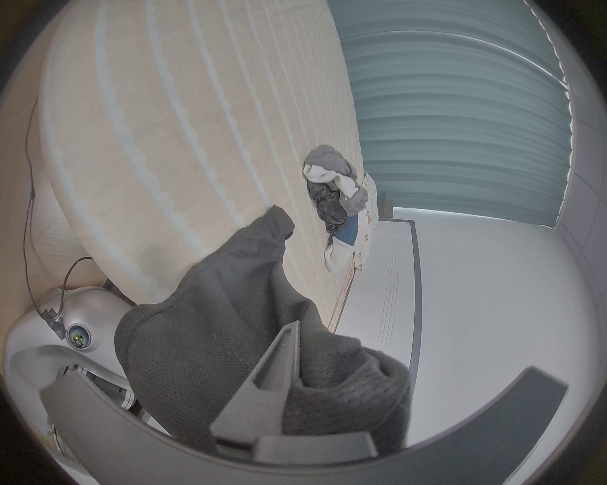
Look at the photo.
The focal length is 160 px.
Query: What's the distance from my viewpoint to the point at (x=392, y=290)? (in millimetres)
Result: 864 mm.
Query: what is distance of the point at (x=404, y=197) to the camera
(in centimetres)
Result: 156.8 cm.
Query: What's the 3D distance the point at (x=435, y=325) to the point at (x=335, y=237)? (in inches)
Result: 28.0 in.
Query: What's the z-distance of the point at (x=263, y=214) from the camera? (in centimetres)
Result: 29.3 cm.
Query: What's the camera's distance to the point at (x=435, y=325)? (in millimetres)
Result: 639 mm.
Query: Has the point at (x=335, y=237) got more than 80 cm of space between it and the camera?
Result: No.
